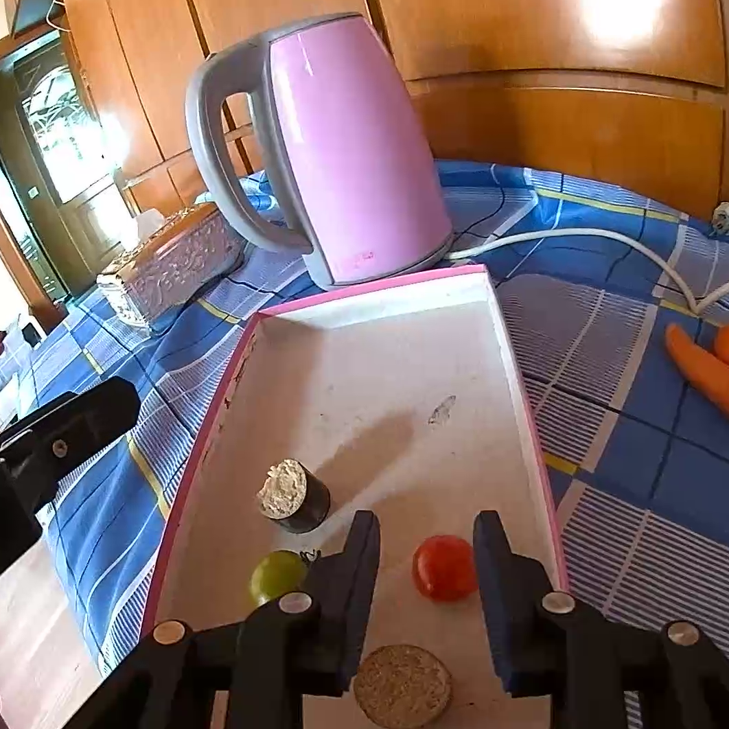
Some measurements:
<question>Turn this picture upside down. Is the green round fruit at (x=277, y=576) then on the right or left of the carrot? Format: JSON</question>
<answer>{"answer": "right"}</answer>
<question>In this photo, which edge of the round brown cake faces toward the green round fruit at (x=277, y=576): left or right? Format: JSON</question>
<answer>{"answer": "left"}</answer>
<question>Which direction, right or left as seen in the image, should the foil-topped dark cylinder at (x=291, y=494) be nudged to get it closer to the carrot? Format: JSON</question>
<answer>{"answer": "right"}</answer>
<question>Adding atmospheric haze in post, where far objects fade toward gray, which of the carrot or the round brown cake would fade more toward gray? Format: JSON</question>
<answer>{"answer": "the carrot"}</answer>
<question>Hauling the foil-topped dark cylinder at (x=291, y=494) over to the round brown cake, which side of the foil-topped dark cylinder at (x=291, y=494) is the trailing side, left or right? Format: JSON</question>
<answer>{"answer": "left"}</answer>
